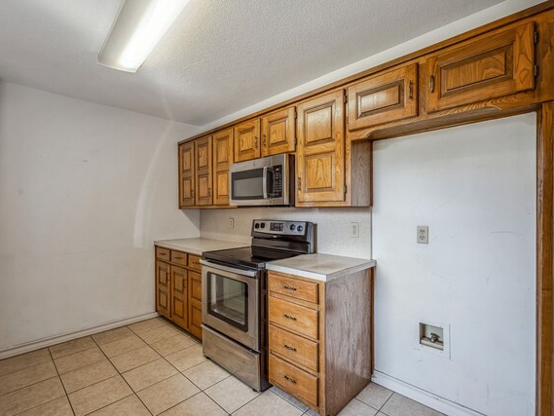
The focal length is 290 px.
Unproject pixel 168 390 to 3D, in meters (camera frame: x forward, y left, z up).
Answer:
(2.11, 0.78, -1.32)

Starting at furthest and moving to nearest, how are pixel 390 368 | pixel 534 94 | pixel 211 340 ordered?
pixel 211 340, pixel 390 368, pixel 534 94

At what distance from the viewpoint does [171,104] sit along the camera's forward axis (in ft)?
10.3

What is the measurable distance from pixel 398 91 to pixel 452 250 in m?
1.04

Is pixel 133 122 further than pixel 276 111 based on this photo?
Yes

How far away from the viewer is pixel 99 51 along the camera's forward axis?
206 cm

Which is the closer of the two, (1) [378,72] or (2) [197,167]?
(1) [378,72]

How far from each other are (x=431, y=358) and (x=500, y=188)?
116 cm

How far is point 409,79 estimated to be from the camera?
165 cm

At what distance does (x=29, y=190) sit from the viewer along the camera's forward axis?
9.00 ft

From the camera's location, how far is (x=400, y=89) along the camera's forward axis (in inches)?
66.5

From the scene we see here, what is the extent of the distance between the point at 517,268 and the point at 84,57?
3.16m

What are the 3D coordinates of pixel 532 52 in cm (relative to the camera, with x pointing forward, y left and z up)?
(126, -114, 70)

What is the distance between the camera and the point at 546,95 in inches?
48.6

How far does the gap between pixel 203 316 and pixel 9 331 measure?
175 centimetres

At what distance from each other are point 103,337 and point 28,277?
0.91 metres

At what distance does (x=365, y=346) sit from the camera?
208 centimetres

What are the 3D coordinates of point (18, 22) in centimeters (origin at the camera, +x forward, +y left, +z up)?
(176, 154, 111)

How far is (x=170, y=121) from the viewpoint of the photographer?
3.71m

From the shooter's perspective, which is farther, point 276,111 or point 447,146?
point 276,111

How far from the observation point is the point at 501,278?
1.59 m

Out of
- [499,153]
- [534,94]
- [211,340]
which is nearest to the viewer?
[534,94]

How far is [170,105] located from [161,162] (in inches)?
30.5
